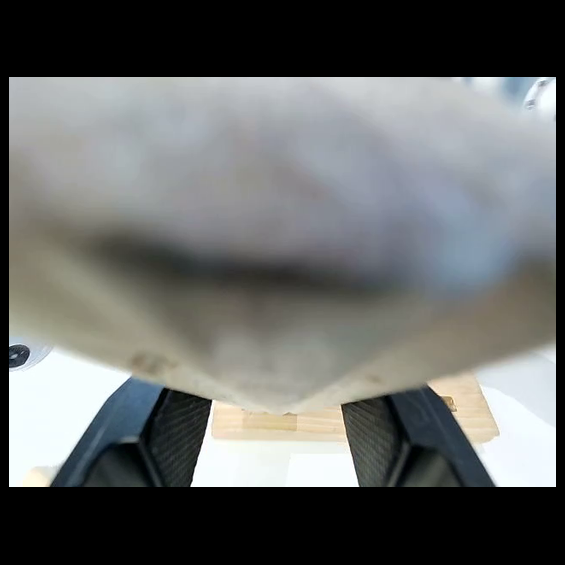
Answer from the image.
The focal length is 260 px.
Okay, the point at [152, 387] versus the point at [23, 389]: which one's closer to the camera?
the point at [152, 387]

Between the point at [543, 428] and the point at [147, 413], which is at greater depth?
That's the point at [543, 428].

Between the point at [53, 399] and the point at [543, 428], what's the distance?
About 0.466 metres, straight-line.

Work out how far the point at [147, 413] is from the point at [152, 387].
Close to 0.006 metres.

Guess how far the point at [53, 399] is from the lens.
It's roughly 0.227 metres from the lens.

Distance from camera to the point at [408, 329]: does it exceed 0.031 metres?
yes

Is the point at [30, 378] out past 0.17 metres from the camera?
yes

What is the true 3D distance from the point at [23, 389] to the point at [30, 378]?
Approximately 0.011 metres.

